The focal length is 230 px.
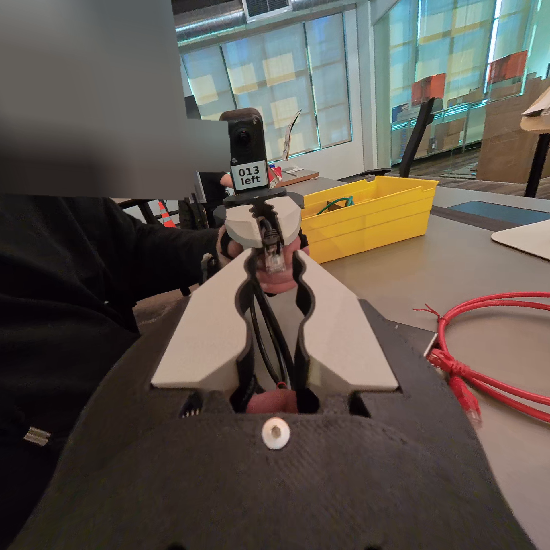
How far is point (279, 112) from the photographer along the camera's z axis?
4.636 meters

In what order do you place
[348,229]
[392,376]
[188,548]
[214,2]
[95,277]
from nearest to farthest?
1. [188,548]
2. [392,376]
3. [95,277]
4. [348,229]
5. [214,2]

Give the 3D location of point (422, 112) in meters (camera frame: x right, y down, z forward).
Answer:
(0.844, -0.931, 1.324)

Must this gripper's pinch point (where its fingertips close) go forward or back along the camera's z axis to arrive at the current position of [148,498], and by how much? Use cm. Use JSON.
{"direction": "back", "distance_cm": 11.2}

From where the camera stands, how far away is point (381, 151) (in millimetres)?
4853

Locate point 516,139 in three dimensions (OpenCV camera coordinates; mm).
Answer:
(2537, -1426, 2426)

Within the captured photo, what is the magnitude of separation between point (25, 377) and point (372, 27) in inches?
236.10

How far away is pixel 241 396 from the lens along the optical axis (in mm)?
212

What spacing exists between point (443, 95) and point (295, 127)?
2.751 meters

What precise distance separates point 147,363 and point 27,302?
0.215 meters

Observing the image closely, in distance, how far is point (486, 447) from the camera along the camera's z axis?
163mm

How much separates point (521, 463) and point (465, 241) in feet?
1.189

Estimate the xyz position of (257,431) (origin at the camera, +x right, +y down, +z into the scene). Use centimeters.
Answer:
(-0.4, 3.4, 5.0)

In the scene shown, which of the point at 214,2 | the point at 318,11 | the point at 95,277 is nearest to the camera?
the point at 95,277

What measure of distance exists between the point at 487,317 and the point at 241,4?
16.567ft

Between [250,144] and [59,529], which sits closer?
[59,529]

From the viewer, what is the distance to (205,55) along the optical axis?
161.55 inches

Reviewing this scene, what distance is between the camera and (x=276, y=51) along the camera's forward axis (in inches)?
165.83

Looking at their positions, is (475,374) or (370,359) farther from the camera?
(475,374)

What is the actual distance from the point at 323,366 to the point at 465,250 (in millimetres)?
445

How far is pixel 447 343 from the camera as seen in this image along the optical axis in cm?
24.2

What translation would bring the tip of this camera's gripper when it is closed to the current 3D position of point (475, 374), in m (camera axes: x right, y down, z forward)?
(0.165, 0.097, 0.038)

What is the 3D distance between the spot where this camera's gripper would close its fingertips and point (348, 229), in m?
0.324

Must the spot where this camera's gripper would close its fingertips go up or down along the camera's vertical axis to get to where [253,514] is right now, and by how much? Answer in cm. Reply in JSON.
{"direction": "down", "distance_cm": 5.6}

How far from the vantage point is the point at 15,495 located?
0.147m

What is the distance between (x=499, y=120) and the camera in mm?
2534

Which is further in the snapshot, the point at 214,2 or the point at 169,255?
the point at 214,2
